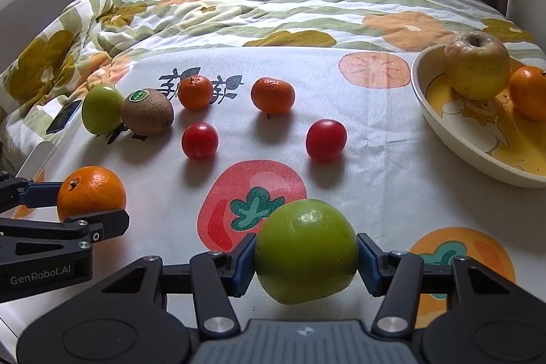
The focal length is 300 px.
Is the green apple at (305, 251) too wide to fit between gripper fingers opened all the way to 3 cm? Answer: yes
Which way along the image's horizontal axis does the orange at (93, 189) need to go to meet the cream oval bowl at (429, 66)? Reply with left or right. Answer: right
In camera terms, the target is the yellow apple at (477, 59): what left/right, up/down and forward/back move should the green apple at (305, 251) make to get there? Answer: 15.4 cm right, 13.2 cm up, 10.7 cm forward
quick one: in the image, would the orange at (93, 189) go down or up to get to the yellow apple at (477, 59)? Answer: up
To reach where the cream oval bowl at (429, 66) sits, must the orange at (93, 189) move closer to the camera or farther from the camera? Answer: farther
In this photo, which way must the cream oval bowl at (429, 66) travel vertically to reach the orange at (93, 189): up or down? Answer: down
